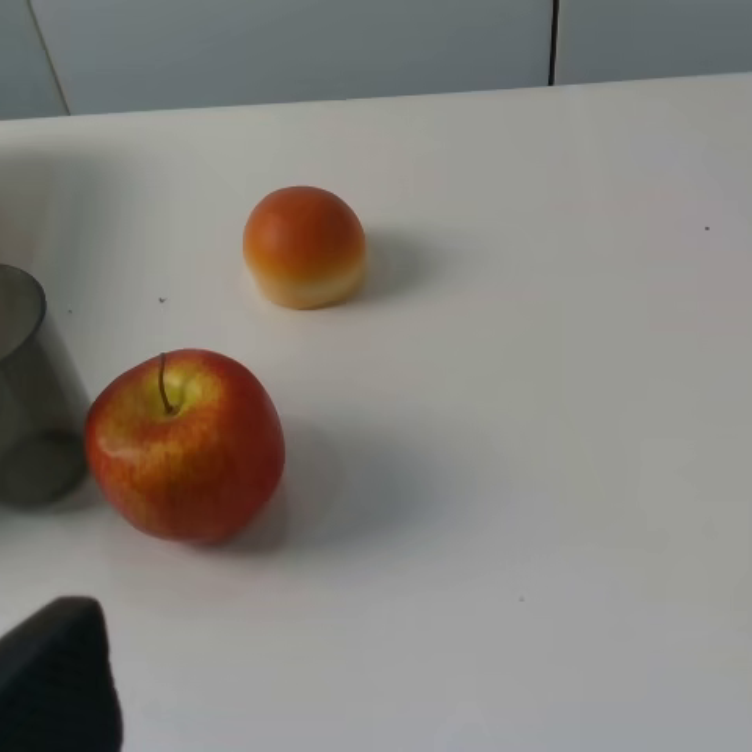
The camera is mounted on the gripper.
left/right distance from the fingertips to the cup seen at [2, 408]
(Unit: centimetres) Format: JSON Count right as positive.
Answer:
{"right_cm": -18.1}
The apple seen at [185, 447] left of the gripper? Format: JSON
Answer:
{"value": true}
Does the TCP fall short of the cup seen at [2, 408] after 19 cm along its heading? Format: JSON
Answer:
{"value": true}
